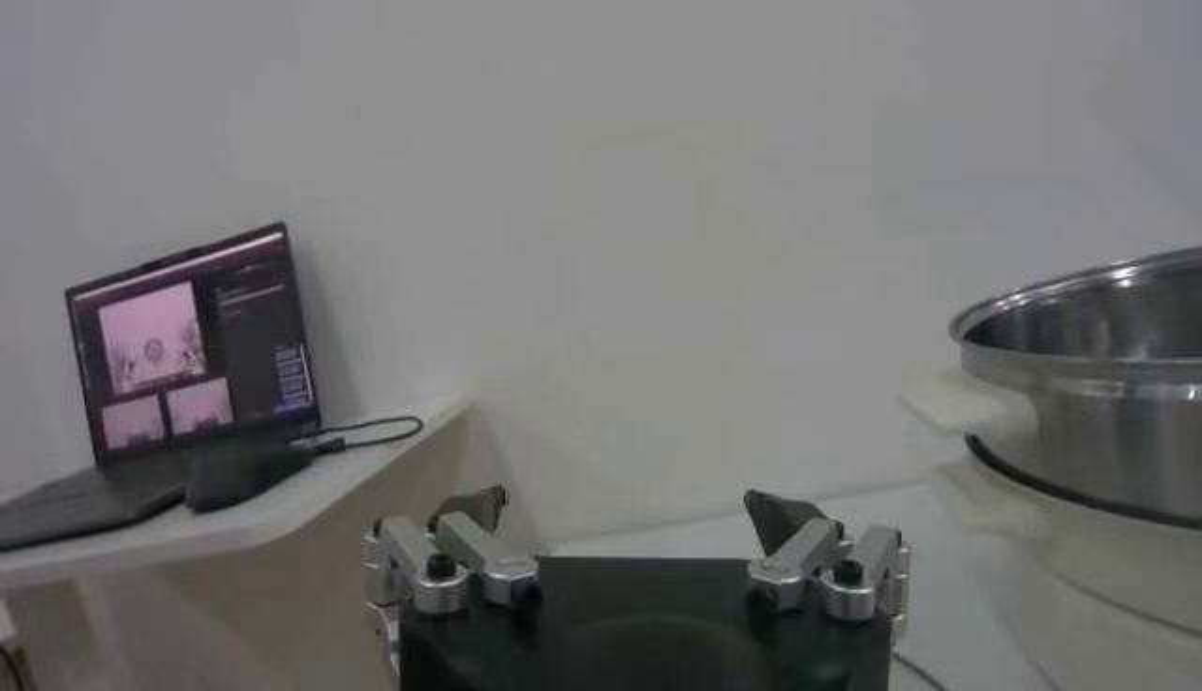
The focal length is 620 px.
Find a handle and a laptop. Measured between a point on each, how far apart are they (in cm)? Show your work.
Handle: pixel (966, 406), depth ≈ 33.5 cm
Laptop: pixel (184, 325), depth ≈ 81.6 cm
Difference in the image plane ≈ 75.9 cm
Depth difference = 81.6 − 33.5 = 48.1 cm
Distance = √(difference in the image plane² + depth difference²) = √(75.9² + 48.1²) = 89.9 cm
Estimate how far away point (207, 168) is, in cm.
81.7
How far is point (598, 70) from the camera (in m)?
0.69
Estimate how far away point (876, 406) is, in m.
0.67
